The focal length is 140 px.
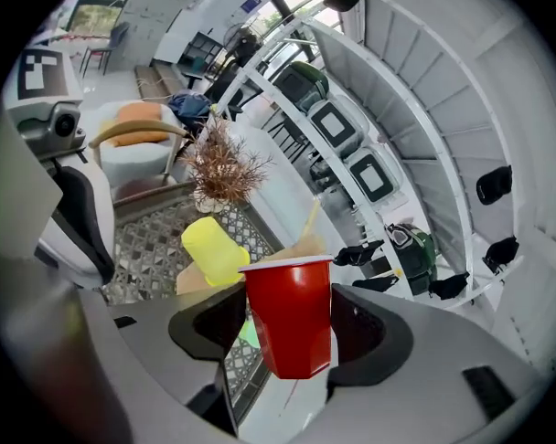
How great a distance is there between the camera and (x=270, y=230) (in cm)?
60.2

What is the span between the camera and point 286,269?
7.3cm

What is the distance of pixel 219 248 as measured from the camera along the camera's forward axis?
156mm

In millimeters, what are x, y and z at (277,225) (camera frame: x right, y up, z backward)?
(-2, -18, -761)

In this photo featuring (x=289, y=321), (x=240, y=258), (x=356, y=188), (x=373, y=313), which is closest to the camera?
(x=373, y=313)

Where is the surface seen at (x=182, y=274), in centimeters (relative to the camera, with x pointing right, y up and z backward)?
(-23.3, -12.8, -29.3)

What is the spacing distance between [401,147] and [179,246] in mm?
1299

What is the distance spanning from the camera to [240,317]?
3.24 inches

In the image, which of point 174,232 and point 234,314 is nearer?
point 234,314

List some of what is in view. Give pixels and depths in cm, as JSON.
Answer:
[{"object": "red cup", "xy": [292, 310], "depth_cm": 7.0}]

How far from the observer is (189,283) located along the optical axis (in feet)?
0.96

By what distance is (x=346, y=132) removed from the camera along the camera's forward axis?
0.58 m

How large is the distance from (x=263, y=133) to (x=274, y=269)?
4.395ft

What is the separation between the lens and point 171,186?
373mm

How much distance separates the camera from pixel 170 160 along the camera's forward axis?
557mm

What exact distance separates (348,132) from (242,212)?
0.65 m

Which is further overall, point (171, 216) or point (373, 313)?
point (171, 216)

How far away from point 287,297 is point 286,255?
0.232ft
